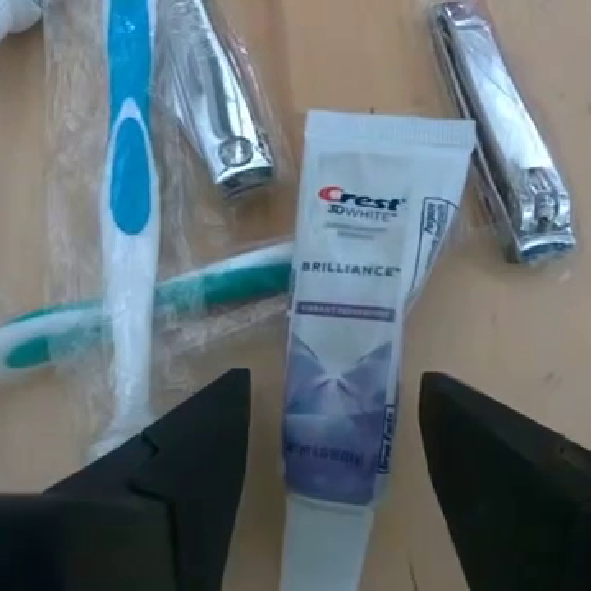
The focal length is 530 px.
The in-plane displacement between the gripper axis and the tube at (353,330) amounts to 0.0 centimeters right and 1.5 centimeters up.
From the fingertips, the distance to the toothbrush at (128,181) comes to 6.8 centimeters.
